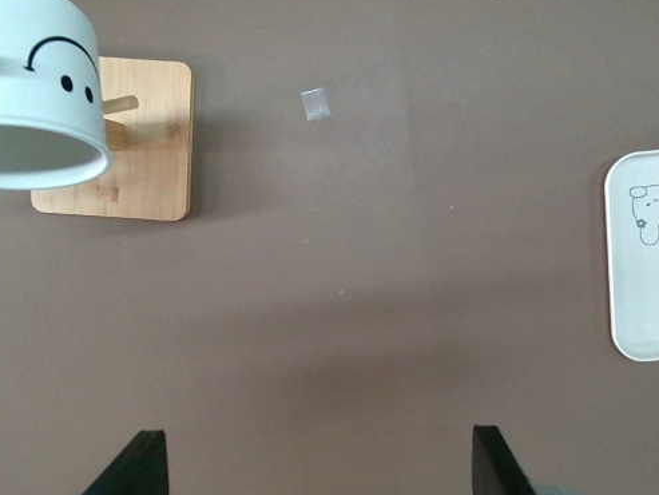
If a robot asked for the item further left, in the camera's view, chose wrongly, which did it take, the small pale scrap near (314, 98) or the wooden block near (145, 185)?
the small pale scrap

To keep clear of the wooden block near (145, 185), which way should the gripper head, right or left, from the camera's view?
right

